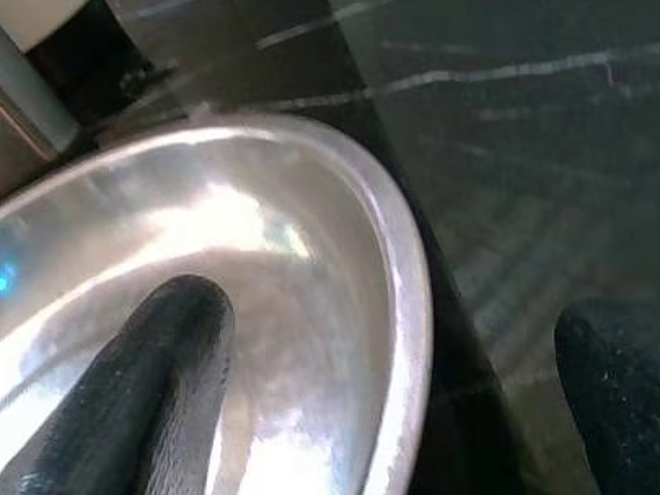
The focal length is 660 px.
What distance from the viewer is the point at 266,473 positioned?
13.0 cm

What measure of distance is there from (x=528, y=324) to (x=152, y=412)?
90 mm

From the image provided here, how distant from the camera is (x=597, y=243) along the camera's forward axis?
14.3 centimetres

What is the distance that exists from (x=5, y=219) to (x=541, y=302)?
0.538 ft

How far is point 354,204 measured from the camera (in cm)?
13.9

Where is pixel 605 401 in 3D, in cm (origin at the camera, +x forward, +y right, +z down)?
(8.2, 3.5, 2.0)

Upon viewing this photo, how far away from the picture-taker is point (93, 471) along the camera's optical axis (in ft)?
0.19

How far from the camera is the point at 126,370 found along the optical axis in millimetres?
71

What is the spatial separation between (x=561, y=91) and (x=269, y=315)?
0.340ft

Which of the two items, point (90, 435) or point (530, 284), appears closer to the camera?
point (90, 435)

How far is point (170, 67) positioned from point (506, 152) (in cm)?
22.5

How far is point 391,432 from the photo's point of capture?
0.08 meters

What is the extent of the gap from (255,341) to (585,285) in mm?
76

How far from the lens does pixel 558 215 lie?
0.504 ft

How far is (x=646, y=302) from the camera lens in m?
0.13

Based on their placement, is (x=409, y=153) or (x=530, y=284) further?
(x=409, y=153)

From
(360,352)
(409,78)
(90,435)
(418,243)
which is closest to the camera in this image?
(90,435)

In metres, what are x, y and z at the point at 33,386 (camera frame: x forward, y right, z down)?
(0.188, -0.087, 0.041)

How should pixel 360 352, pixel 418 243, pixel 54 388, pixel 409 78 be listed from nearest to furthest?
pixel 418 243 < pixel 360 352 < pixel 54 388 < pixel 409 78

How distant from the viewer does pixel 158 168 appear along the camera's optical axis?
19.6 cm

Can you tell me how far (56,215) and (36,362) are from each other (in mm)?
46

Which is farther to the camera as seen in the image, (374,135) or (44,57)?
(44,57)

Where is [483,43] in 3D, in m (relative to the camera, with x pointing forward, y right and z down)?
(0.226, 0.052, -0.069)
